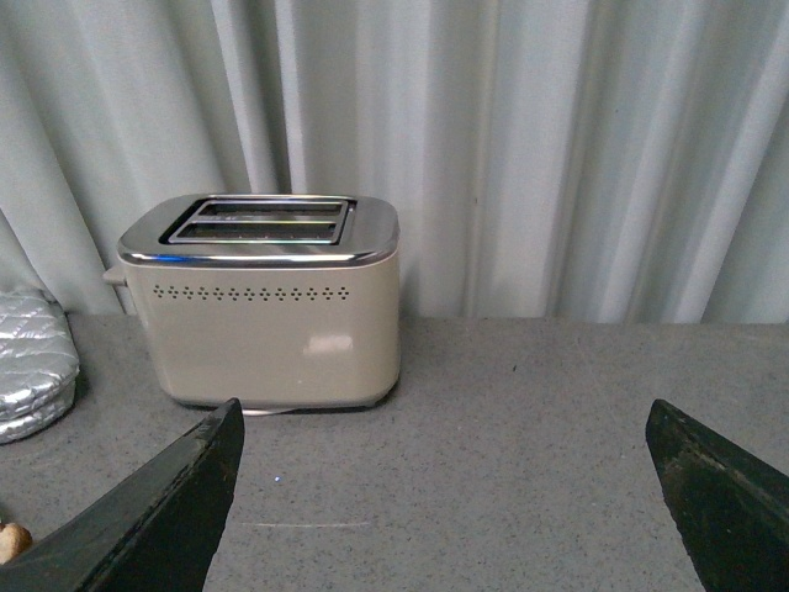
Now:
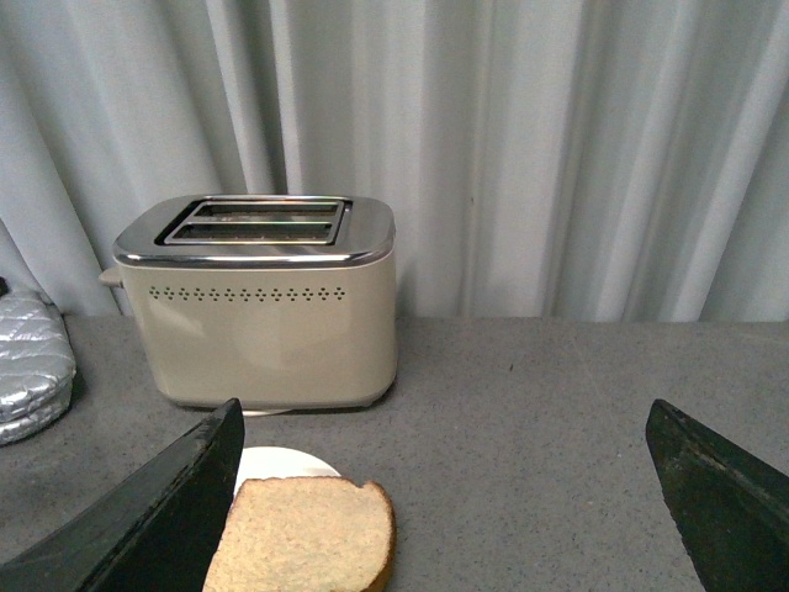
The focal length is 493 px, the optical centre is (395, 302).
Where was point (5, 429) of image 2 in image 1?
[9, 427]
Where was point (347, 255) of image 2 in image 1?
[351, 255]
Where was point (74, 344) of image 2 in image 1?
[78, 342]
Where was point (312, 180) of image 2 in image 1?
[316, 179]
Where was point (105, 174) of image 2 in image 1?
[109, 173]
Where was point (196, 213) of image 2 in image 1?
[200, 212]
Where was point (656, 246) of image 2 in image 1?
[660, 247]
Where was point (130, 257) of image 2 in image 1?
[134, 255]
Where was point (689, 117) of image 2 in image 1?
[694, 118]
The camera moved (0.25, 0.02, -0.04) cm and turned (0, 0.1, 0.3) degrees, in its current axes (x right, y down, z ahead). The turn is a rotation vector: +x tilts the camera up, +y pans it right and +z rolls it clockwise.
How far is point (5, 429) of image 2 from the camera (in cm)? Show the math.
In image 1: (9, 427)
Lens distortion: small
With the camera's turn undone = (9, 427) rotated by (0, -0.1, -0.3) degrees = (8, 429)
Disparity in x = 8 - 5 = 3 px, too small to triangulate
Depth ~ 45.7 cm
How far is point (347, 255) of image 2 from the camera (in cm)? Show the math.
In image 1: (351, 255)
Lens distortion: small
With the camera's turn undone = (351, 255) rotated by (0, -0.1, -0.3) degrees = (350, 255)
Disparity in x = 350 - 347 = 3 px, too small to triangulate
Depth ~ 41.0 cm
